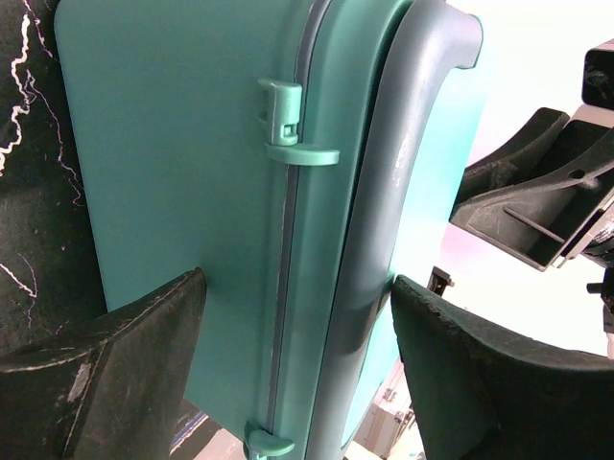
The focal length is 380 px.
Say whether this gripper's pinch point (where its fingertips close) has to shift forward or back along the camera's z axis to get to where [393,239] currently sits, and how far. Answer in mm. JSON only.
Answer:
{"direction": "back", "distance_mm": 31}

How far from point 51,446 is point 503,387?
0.258ft

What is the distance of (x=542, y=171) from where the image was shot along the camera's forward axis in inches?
10.29

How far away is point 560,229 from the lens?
23.8 centimetres

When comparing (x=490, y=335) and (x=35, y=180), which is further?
(x=35, y=180)

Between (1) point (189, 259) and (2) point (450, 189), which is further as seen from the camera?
(2) point (450, 189)

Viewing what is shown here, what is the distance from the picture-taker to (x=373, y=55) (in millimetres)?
92

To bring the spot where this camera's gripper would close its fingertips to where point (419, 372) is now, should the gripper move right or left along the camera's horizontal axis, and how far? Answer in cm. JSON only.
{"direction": "right", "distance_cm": 3.7}

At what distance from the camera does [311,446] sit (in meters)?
0.156

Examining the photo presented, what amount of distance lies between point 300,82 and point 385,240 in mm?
51

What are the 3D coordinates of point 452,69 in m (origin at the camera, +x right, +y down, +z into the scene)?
(0.045, -0.049, 0.111)

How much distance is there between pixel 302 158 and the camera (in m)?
0.098

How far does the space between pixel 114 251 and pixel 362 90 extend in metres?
0.150

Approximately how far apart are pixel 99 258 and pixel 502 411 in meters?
0.198

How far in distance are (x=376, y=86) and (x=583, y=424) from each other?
79mm

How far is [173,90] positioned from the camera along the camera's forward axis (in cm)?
12.4

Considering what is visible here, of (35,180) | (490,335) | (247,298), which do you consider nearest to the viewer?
(490,335)

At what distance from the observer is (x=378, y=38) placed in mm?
91

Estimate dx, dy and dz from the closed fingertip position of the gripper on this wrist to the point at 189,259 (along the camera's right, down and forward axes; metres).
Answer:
(-0.043, -0.008, 0.002)

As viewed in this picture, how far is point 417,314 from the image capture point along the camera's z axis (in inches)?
4.43

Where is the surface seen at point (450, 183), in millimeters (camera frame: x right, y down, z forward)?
(73, -24, 181)

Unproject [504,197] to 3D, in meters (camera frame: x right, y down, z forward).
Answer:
(0.125, -0.021, 0.229)

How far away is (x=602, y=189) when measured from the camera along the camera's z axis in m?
0.229

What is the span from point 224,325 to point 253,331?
0.017 metres

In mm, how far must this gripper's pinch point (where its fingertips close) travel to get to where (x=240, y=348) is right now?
36

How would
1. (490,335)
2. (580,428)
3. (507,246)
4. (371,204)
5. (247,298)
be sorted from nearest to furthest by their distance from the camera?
(580,428) < (490,335) < (371,204) < (247,298) < (507,246)

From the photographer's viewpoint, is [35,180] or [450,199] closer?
[35,180]
